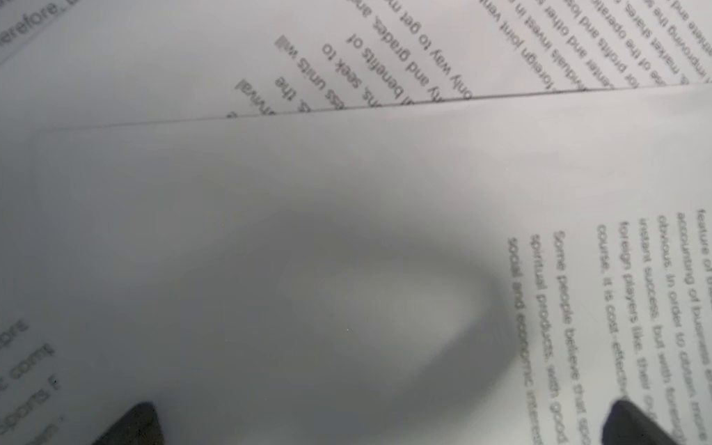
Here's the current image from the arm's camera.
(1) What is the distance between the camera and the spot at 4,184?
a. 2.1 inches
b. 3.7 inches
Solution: b
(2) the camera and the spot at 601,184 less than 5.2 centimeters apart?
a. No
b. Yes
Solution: a
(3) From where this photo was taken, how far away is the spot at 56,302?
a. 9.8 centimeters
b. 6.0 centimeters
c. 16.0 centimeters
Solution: a
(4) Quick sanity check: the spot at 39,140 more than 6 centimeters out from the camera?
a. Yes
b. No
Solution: a
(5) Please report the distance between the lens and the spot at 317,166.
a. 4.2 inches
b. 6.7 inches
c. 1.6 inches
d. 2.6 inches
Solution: a
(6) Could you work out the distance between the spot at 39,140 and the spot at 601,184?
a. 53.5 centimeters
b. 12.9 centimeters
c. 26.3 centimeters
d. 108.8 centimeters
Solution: b
